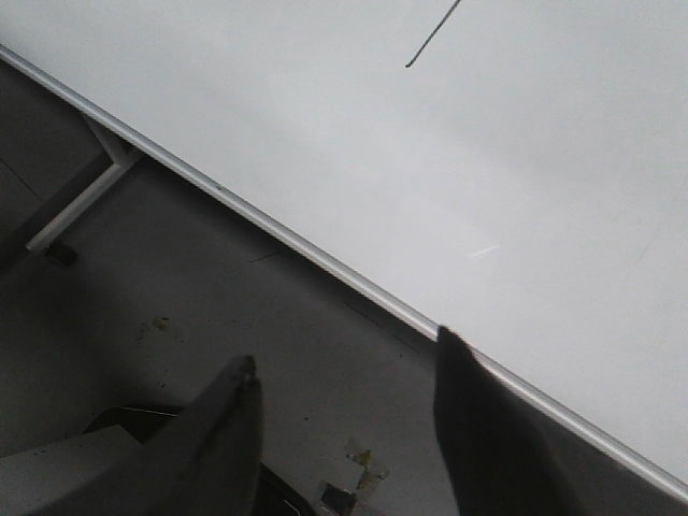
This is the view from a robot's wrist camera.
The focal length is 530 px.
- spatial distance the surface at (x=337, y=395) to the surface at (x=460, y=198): 80.9 cm
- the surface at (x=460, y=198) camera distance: 41.6 cm
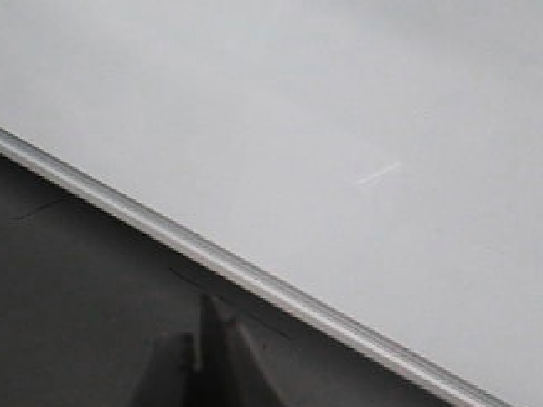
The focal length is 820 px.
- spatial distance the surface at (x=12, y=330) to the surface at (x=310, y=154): 85.9 cm
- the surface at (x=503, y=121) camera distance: 39.1 cm
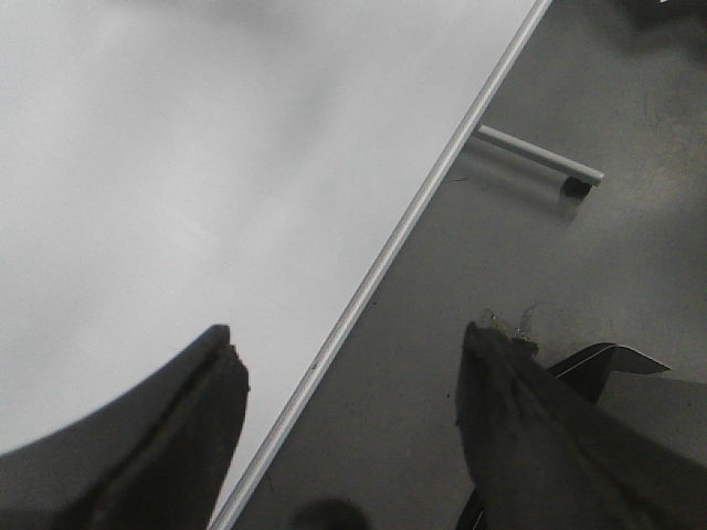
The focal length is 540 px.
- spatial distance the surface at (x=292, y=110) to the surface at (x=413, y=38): 13.3 cm
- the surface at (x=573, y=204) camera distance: 119.1 cm
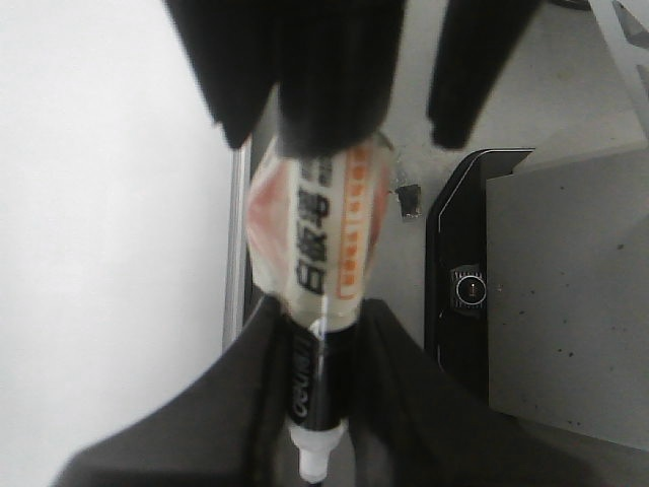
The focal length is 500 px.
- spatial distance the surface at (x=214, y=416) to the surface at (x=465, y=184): 89.8 cm
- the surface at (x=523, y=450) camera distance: 6.1 cm
